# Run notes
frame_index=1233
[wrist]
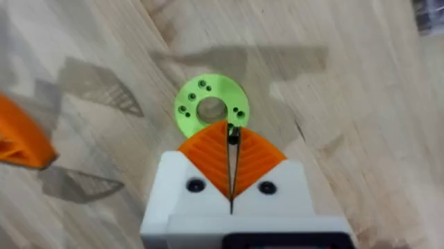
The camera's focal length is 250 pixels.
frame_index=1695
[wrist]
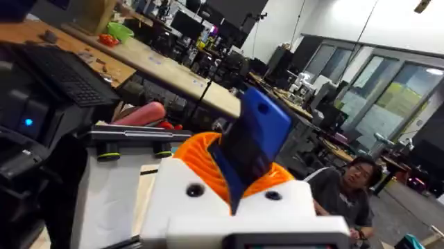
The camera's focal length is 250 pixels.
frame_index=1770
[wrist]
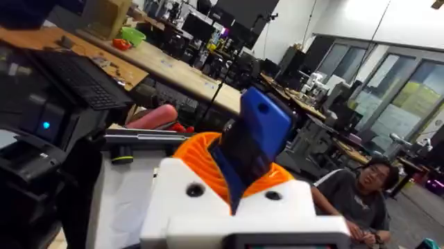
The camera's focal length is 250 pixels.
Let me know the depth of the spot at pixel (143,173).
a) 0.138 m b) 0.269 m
b)
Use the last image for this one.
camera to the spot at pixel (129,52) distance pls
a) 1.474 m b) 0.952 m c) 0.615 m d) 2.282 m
d)
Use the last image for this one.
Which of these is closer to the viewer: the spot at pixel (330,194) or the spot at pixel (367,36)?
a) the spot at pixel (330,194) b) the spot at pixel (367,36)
a)
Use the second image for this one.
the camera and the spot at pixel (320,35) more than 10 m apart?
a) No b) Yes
a)
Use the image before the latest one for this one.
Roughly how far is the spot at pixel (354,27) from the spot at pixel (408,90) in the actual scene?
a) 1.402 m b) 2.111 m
b)
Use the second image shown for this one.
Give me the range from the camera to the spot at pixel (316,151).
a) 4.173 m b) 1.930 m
a)
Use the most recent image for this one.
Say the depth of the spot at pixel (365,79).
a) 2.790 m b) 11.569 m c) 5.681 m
c)
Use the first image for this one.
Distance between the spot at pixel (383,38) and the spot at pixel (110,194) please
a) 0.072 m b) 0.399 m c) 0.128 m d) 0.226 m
b)
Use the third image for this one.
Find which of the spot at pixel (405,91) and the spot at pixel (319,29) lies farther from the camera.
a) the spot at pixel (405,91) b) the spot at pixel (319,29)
b)
